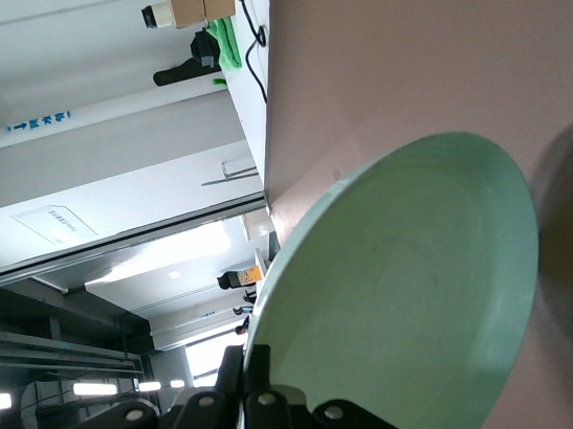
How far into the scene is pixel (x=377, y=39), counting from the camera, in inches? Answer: 12.8 inches
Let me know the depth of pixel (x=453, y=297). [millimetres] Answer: 199 millimetres
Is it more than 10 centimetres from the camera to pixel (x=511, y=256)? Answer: yes
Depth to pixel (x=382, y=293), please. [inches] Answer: 7.2 inches
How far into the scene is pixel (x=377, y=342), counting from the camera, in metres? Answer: 0.190 metres
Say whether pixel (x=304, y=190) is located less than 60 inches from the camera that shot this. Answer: yes
